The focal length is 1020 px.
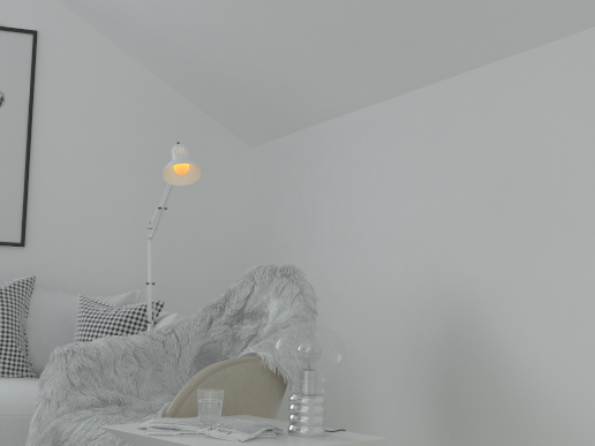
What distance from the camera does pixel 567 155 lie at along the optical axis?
9.44 ft

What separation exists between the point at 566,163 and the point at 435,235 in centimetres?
74

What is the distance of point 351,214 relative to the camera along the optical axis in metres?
4.19

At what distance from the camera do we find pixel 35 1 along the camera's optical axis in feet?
16.4

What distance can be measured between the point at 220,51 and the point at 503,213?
1762 mm

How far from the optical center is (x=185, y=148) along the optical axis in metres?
3.55

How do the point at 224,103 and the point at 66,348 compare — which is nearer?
the point at 66,348

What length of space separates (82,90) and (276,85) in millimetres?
1176

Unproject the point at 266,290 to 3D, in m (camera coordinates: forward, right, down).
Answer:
(3.50, -0.11, 0.23)

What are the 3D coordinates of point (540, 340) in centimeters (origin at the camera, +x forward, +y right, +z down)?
(295, 69, 33)

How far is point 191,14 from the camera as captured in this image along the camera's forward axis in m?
4.26

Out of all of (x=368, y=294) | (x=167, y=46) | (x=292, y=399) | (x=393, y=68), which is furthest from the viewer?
(x=167, y=46)

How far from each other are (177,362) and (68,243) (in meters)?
1.74

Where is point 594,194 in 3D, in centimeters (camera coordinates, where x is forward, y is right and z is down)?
(276, 79, -8)

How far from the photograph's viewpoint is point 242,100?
4.84 meters

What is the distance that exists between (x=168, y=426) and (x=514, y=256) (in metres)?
1.20

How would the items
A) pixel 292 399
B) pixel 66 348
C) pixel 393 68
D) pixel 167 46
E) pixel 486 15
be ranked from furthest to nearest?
pixel 167 46, pixel 393 68, pixel 66 348, pixel 486 15, pixel 292 399

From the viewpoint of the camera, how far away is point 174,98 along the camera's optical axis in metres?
5.26

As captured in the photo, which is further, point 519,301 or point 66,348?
point 66,348

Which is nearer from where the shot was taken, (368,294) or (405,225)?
(405,225)

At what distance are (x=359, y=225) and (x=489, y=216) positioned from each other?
0.95 m

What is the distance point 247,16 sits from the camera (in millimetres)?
3976

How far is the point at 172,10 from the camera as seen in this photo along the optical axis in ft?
14.2
